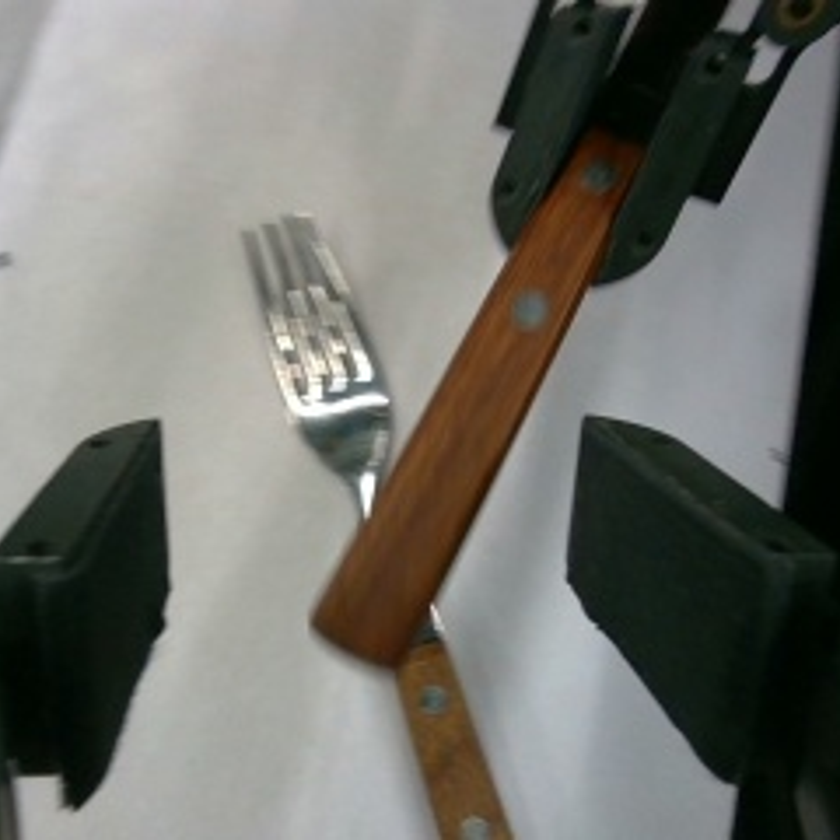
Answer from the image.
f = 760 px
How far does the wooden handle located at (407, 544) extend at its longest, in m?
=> ~0.094 metres
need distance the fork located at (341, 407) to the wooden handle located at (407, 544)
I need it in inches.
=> ~3.0 inches
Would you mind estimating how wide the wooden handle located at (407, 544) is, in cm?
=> ~1.3 centimetres
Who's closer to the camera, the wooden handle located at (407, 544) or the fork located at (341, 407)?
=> The wooden handle
